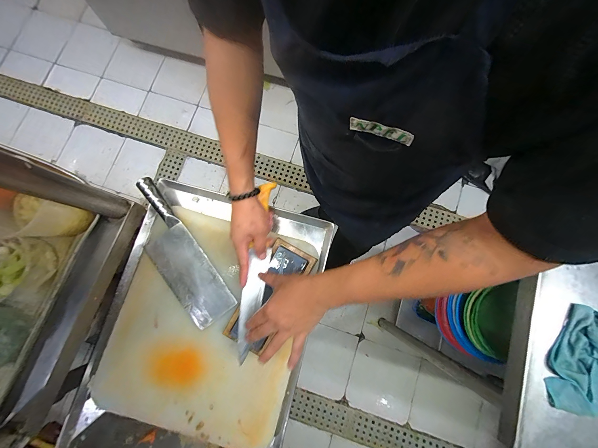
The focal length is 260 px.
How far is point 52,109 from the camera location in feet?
4.752

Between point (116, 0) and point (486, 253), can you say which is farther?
point (116, 0)

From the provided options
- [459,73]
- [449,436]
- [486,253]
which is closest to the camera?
[459,73]

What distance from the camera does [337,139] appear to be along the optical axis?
326mm

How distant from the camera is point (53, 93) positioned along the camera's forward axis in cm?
147.8

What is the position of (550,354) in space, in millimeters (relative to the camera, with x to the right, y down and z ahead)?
(418, 216, 432)

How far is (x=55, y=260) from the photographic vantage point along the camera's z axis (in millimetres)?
434

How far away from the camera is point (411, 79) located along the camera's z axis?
19.7 centimetres

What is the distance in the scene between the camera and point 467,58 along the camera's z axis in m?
0.166

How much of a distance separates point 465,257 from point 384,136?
0.499 feet

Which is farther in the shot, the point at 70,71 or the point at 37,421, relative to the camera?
the point at 70,71

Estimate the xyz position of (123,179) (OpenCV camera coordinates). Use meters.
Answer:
(-0.927, -0.233, 1.372)

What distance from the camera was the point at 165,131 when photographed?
1.452 m

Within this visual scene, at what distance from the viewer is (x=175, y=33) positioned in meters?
1.475

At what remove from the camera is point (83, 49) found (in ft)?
5.052

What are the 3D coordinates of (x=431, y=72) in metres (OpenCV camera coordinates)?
(0.094, -0.108, 0.185)

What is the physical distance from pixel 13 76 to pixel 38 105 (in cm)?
24.1

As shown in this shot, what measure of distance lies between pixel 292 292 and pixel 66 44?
2.147 metres

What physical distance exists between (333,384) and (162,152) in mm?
1471

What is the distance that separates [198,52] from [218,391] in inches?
69.12

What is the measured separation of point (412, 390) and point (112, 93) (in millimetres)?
2223

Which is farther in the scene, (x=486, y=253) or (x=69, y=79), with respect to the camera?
(x=69, y=79)

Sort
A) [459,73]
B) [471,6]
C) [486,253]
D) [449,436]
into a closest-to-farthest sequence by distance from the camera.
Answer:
1. [471,6]
2. [459,73]
3. [486,253]
4. [449,436]
